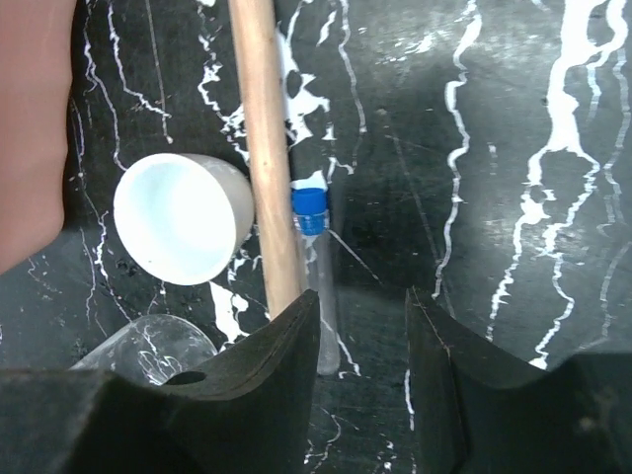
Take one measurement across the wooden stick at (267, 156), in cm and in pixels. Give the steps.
Physical span ≈ 1.4 cm
Edges: (250, 159), (287, 154)
Apparent span = √((287 - 250)² + (159 - 154)²) = 37 px
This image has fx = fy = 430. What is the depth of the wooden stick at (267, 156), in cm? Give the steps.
Depth = focal length × physical span / apparent span = 430 × 1.4 / 37 = 16.3 cm
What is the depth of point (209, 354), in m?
0.208
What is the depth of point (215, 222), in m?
0.152
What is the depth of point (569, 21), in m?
0.140
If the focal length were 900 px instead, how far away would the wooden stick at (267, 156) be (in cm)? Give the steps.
Depth = focal length × physical span / apparent span = 900 × 1.4 / 37 = 34.1 cm
